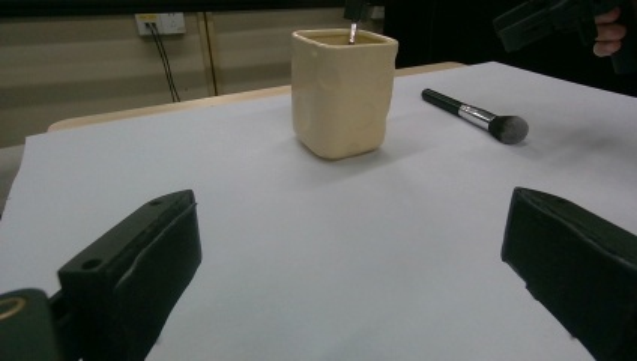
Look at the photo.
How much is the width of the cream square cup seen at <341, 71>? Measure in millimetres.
96 millimetres.
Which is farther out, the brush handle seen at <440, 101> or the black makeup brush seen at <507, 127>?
The brush handle.
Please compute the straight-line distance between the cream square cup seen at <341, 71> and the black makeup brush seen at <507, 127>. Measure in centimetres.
21.3 centimetres.
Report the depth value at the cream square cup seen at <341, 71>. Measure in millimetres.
271 millimetres.
